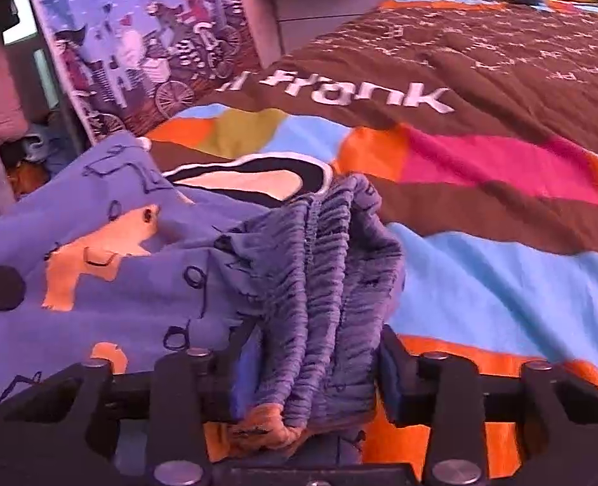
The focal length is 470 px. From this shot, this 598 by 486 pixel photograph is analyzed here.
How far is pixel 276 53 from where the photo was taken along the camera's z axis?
4.871 ft

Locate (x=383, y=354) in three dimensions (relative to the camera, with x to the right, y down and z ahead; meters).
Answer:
(0.021, 0.028, 0.118)

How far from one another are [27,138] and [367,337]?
3.309 feet

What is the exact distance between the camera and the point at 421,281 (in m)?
0.228

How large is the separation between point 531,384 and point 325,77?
1.583ft

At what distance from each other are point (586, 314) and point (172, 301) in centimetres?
17.8

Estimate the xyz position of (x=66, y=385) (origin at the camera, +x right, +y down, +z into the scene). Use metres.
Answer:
(-0.044, 0.027, 0.081)

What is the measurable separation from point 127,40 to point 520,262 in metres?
0.874

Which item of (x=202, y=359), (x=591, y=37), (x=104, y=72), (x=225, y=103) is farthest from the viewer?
(x=104, y=72)

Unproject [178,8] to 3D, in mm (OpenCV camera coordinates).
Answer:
(-268, -507, 930)

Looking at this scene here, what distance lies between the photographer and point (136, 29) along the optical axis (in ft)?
2.818

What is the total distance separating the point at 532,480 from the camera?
5.2 centimetres

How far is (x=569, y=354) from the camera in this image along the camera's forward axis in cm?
17.0

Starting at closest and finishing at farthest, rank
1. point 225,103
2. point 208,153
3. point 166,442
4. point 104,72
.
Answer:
point 166,442
point 208,153
point 225,103
point 104,72

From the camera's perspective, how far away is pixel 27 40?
3.397 ft

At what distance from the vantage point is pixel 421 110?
1.372 feet

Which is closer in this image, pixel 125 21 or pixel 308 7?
pixel 125 21

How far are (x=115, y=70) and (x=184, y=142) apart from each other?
0.564 meters

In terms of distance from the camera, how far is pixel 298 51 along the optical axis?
61.0cm

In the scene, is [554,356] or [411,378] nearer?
[411,378]

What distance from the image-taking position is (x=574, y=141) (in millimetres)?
335

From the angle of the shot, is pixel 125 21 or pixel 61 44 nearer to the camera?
pixel 61 44

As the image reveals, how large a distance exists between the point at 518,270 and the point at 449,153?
0.470 ft
